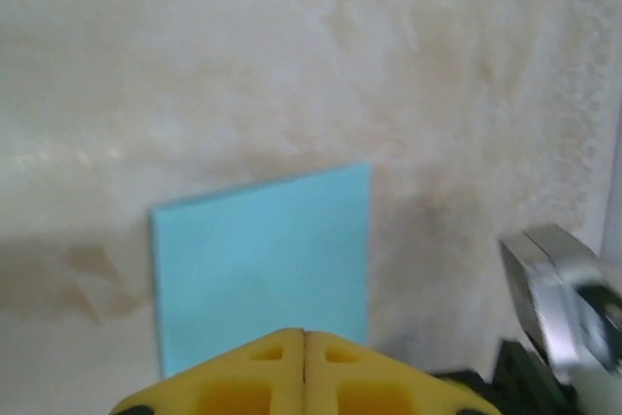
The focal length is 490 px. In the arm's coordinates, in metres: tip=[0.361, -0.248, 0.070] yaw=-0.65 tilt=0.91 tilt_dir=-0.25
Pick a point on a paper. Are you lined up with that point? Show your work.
Paper: pixel (256, 260)
Spot straight below the gripper: (144, 285)
Offset right in the image ≈ 0.040 m
Offset up in the image ≈ -0.002 m
Image right, in the arm's axes = (cos(yaw), sin(yaw)) = (cos(-0.65), sin(-0.65)) = (0.796, -0.605)
Image up, in the arm's axes = (-sin(yaw), cos(yaw)) = (0.605, 0.796)
Move = offset right * image right + offset up * image up = 0.040 * (0.796, -0.605) + (-0.002) * (0.605, 0.796) = (0.031, -0.026) m
Target = tip + move = (0.361, -0.248) + (0.031, -0.026) = (0.392, -0.274) m
Distance to move = sqrt(0.031^2 + (-0.026)^2) = 0.040 m
Lined up (within 0.02 m)? 0.040 >= 0.02, so no
